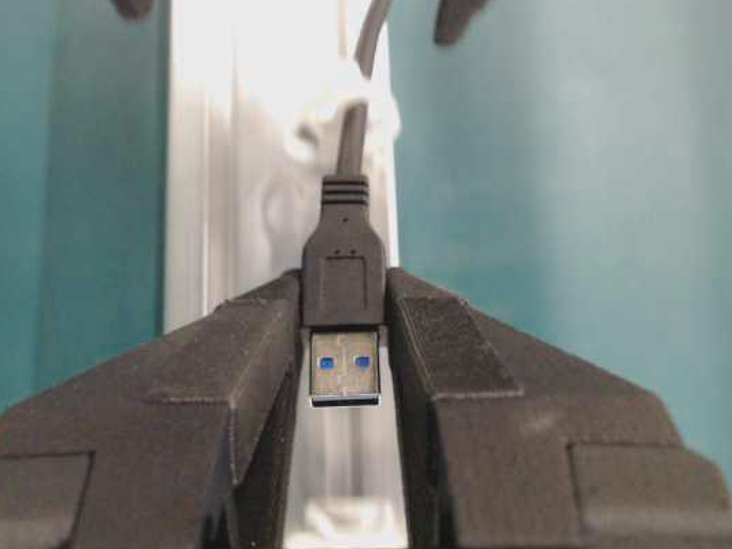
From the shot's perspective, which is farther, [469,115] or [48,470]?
[469,115]

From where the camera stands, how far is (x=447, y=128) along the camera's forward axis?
254 millimetres

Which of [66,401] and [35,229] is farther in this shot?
[35,229]

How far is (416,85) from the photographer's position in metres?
0.258

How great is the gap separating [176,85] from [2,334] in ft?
0.279

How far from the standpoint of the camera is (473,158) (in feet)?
0.826

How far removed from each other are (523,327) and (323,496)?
2.96 inches

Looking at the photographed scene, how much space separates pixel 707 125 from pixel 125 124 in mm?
170

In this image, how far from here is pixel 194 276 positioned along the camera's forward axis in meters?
0.226

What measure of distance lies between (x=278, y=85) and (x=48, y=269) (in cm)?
8.4

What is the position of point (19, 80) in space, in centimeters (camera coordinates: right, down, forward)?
(-10.5, -5.9, 26.3)

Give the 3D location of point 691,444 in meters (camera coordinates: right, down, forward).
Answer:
(0.086, 0.045, 0.231)

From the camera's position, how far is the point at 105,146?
256 mm

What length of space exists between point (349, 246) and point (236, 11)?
0.366 ft

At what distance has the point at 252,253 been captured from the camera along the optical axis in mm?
228

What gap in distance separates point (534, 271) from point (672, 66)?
0.248 feet

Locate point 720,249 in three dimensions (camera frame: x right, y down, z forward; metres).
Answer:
(0.099, -0.007, 0.243)

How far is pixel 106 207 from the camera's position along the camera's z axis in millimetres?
252

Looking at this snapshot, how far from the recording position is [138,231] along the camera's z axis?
25.0 cm

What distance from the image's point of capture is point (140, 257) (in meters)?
0.248
